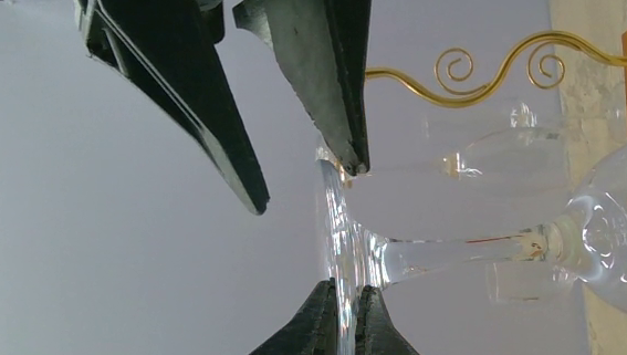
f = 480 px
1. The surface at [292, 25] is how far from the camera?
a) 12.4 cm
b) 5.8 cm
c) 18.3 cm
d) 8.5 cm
c
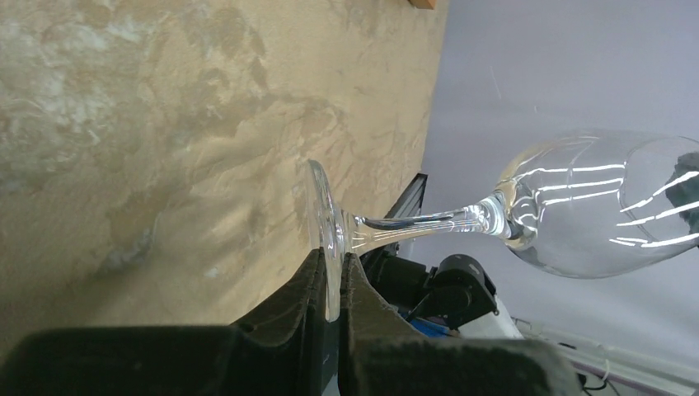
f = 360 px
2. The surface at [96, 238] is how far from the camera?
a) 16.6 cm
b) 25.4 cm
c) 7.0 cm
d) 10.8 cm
d
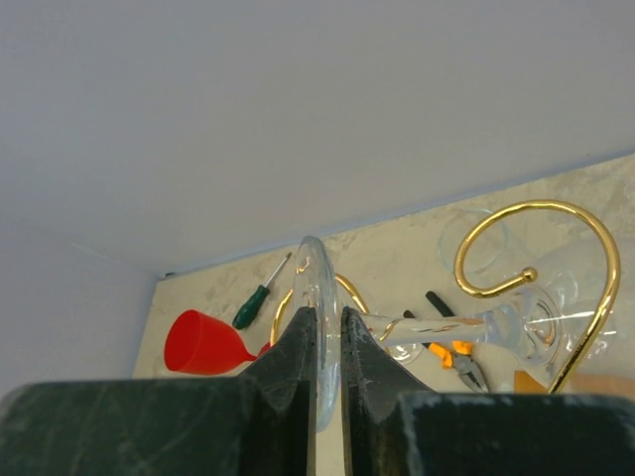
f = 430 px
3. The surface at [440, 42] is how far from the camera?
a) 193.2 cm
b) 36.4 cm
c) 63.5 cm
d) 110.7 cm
b
